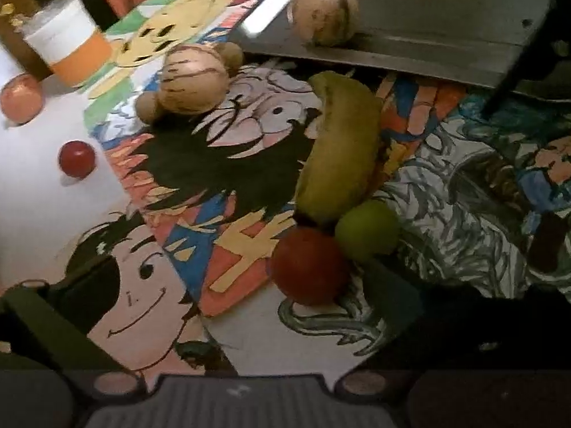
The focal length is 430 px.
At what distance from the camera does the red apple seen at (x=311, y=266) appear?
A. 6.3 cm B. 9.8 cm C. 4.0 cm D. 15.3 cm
D
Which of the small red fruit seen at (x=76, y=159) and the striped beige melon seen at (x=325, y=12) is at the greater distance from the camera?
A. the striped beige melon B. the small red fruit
B
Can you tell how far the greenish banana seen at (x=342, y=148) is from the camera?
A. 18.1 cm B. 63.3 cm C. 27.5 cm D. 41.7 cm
A
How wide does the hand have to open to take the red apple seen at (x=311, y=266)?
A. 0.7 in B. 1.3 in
B
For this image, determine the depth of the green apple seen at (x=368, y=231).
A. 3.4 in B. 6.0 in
B
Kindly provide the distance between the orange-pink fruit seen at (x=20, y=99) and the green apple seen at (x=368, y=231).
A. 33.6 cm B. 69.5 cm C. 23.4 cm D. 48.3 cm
D
